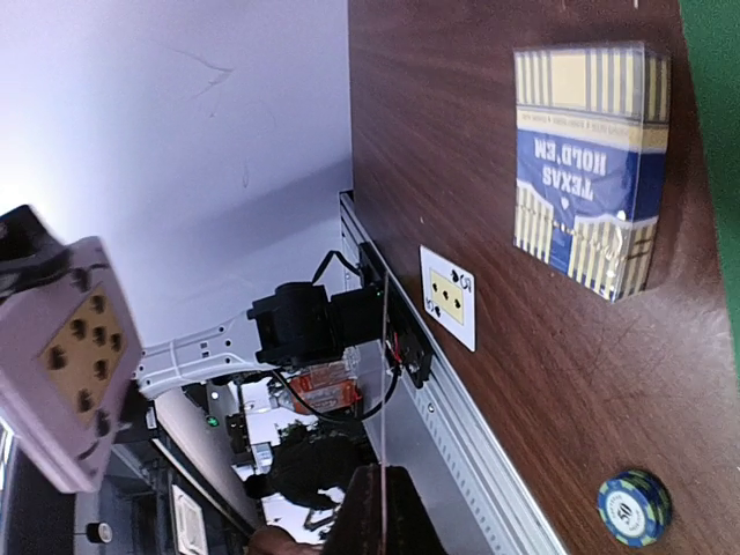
Q1. is pixel <220, 187> further away than 1200 mm from cam
A1. No

Q2. Which is the more faraway one, pixel <147, 282> or pixel <356, 163>?
A2. Pixel <147, 282>

Q3. depth of pixel <509, 470>
I need it in millimeters.
A3. 262 mm

Q4. What is the distance between the camera and pixel <232, 261> (millimeters)?
A4. 603 mm

Q5. How far back from the lens is pixel <60, 79> (millimeters)?
A5. 343 mm

Q6. What is the distance between pixel <356, 163> and pixel <509, 470>, measured point to point (millimeters)?
A6. 380 mm

